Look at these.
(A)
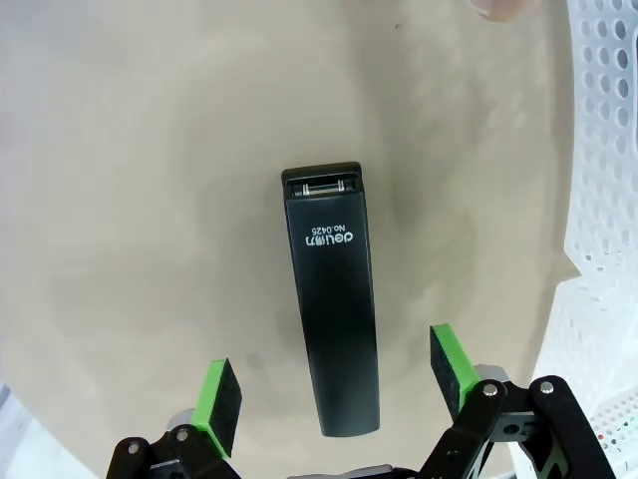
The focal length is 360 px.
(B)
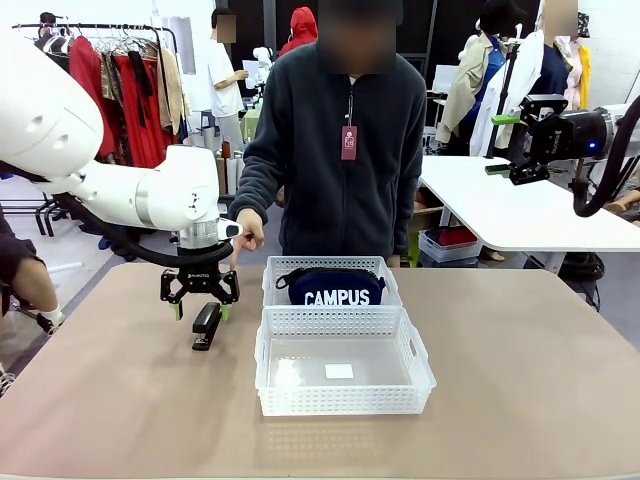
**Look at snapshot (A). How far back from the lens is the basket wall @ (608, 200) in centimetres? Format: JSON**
{"estimate_cm": 12.0}

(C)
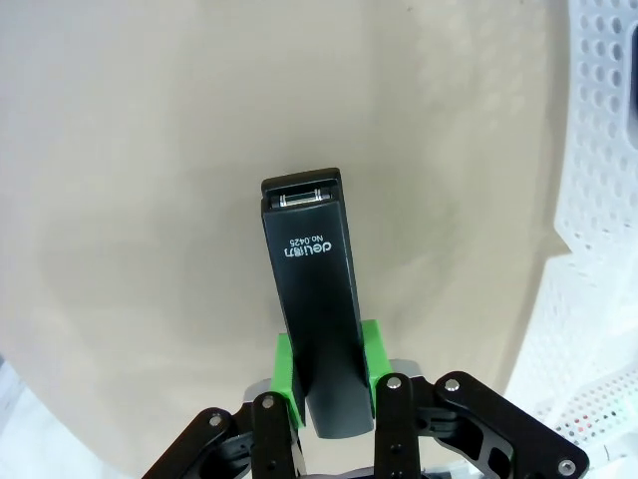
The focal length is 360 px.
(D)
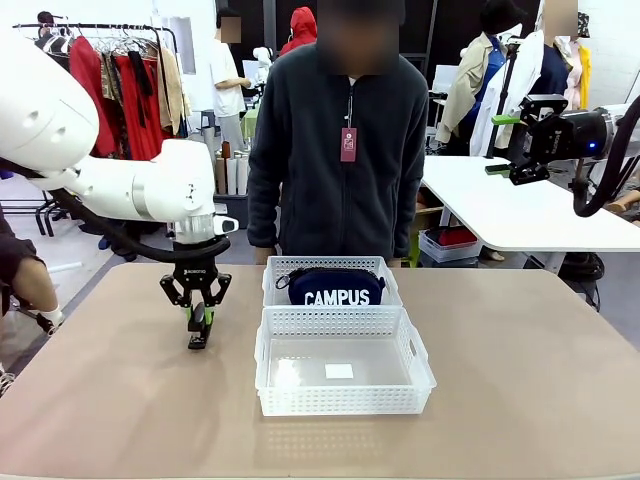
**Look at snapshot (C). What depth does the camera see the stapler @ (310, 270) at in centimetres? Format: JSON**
{"estimate_cm": 12.3}

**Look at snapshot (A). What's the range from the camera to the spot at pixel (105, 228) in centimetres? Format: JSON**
{"estimate_cm": 15.6}

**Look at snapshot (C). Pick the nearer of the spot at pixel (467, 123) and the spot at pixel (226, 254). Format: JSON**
{"estimate": "spot at pixel (467, 123)"}

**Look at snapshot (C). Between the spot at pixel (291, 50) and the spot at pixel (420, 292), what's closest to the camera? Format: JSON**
{"estimate": "spot at pixel (291, 50)"}

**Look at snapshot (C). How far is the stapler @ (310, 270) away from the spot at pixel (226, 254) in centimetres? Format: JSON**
{"estimate_cm": 7.6}

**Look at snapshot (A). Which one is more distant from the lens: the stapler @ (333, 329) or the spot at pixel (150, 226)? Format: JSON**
{"estimate": "spot at pixel (150, 226)"}

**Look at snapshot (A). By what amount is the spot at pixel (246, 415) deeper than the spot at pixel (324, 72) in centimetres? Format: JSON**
{"estimate_cm": 9.8}

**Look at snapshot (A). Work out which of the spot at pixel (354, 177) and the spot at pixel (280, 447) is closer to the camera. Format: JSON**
{"estimate": "spot at pixel (354, 177)"}

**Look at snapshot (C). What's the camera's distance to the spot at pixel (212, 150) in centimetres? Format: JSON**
{"estimate_cm": 15.4}

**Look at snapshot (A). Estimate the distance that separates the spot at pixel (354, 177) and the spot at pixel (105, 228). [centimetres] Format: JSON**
{"estimate_cm": 12.2}

